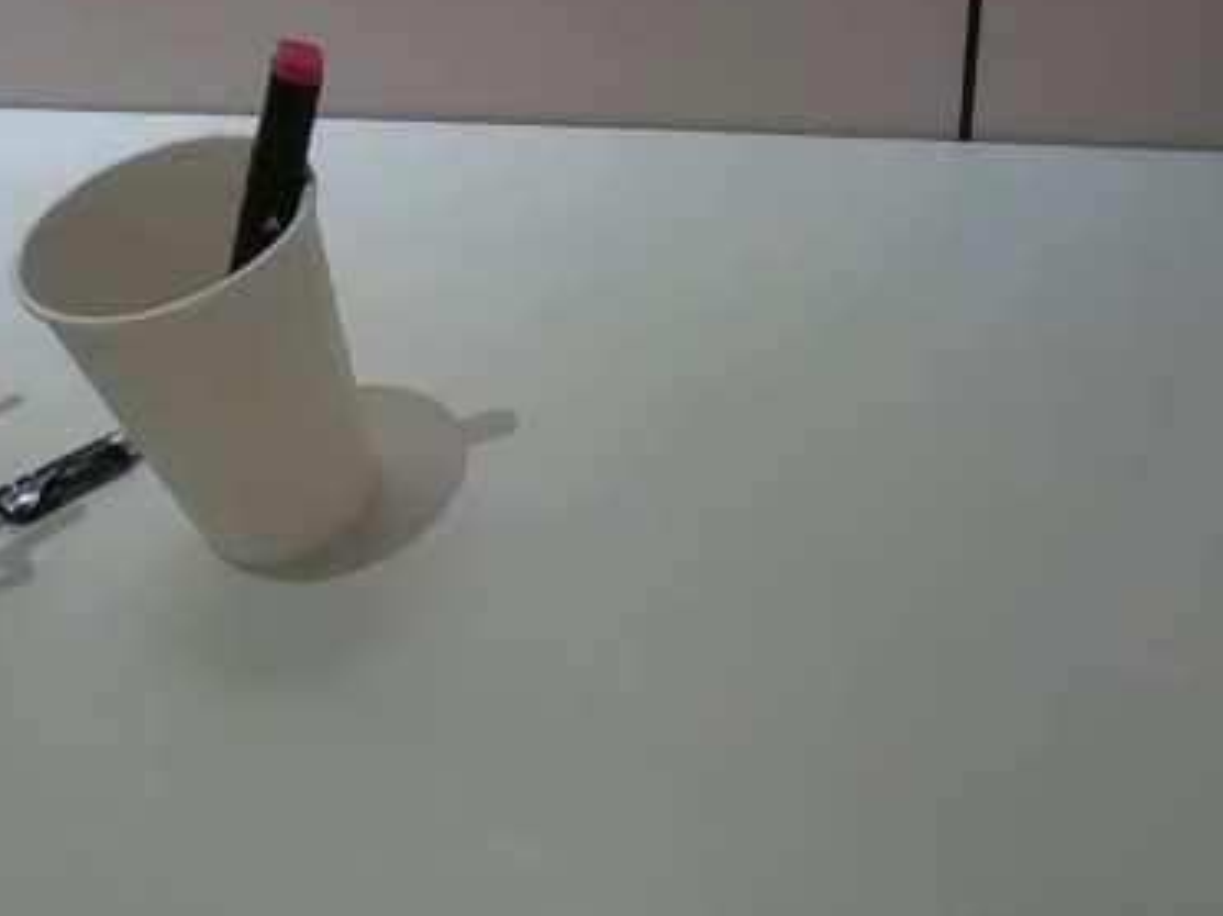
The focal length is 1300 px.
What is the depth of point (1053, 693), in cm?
34.7
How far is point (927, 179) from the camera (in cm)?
49.3
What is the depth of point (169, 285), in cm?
41.0
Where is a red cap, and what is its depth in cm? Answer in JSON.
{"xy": [301, 64], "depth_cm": 33.9}
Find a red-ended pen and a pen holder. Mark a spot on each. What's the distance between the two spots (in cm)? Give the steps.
Red-ended pen: pixel (278, 169), depth ≈ 35.5 cm
Pen holder: pixel (219, 367), depth ≈ 35.2 cm
Gap in the image plane ≈ 5.7 cm
Depth gap = 35.5 - 35.2 = 0.3 cm
Distance = √(gap in the image plane² + depth gap²) = √(5.7² + 0.3²) = 5.7 cm
